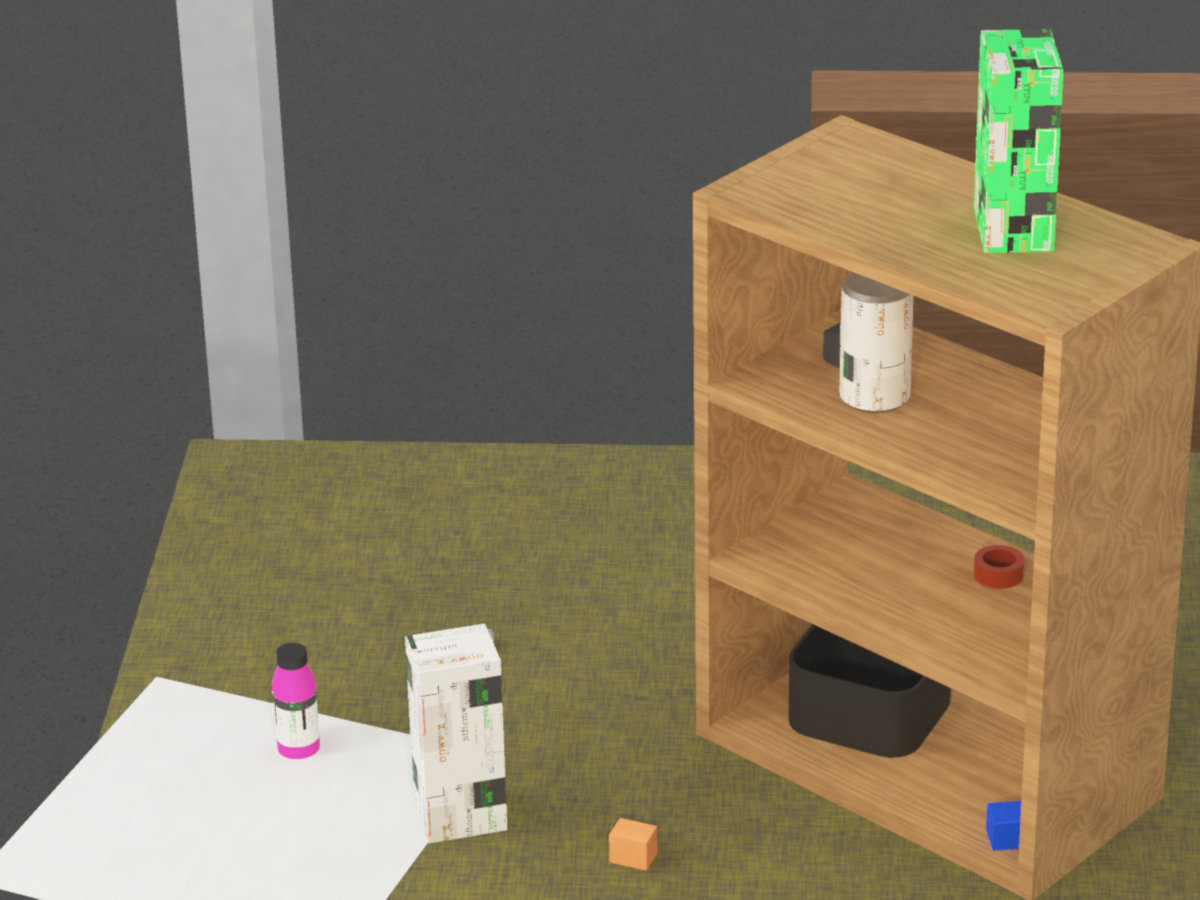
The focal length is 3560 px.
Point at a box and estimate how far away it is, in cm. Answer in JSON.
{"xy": [1018, 140], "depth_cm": 308.8}
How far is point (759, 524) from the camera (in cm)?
349.2
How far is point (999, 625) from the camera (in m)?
3.340
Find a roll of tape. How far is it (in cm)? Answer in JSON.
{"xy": [999, 574], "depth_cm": 338.6}
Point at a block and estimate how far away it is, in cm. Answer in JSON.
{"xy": [1003, 825], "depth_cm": 334.8}
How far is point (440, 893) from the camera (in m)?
3.351
